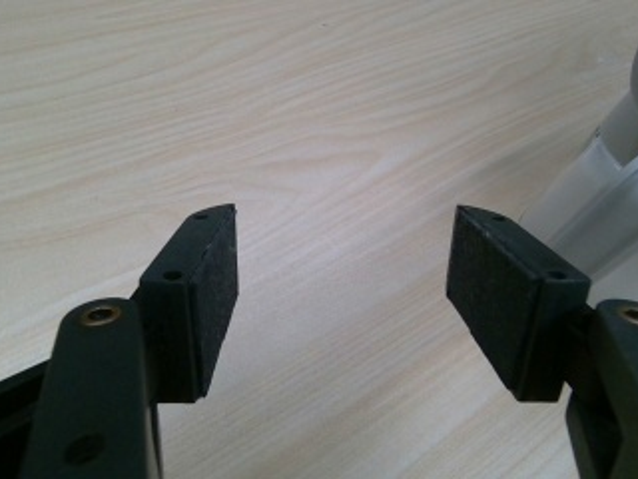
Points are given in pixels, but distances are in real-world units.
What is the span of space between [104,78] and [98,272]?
13.1 cm

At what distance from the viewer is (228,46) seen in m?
0.284

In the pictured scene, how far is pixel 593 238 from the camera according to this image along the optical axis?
15.1 cm

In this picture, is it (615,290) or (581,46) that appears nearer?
(615,290)

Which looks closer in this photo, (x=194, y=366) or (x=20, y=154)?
(x=194, y=366)

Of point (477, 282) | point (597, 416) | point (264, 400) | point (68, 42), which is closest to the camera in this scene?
point (597, 416)

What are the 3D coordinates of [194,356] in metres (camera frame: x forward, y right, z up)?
(0.079, -0.023, -0.021)

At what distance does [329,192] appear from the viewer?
0.739ft

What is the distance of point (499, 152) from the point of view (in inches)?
10.34

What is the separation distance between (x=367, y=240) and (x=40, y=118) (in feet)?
0.599

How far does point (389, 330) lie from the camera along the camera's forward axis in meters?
0.186

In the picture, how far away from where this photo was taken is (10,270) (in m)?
0.176

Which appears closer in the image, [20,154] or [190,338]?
[190,338]

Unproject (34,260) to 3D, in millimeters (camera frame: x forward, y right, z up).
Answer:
(181, -120, -9)

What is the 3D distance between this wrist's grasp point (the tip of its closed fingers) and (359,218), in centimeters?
10.8

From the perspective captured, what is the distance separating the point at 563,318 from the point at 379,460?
10.4 centimetres

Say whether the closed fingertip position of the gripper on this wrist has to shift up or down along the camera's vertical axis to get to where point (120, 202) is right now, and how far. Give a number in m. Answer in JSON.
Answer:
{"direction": "up", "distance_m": 0.019}

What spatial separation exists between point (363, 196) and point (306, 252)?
48 mm

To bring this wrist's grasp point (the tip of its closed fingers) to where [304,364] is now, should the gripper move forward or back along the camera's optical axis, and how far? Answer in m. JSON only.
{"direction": "forward", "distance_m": 0.061}

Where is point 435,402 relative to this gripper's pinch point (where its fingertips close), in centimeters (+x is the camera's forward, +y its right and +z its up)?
(5.9, 3.7, -6.2)

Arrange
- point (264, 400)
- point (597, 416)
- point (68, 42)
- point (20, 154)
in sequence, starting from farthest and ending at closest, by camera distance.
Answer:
1. point (68, 42)
2. point (20, 154)
3. point (264, 400)
4. point (597, 416)

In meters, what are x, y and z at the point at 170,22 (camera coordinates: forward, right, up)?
(0.290, -0.100, 0.146)

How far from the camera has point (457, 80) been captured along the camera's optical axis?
300mm

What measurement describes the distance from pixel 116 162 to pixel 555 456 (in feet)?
0.766

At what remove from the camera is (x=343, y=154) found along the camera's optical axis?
0.796 feet

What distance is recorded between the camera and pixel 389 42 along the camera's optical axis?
31.6 centimetres

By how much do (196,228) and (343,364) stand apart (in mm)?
101
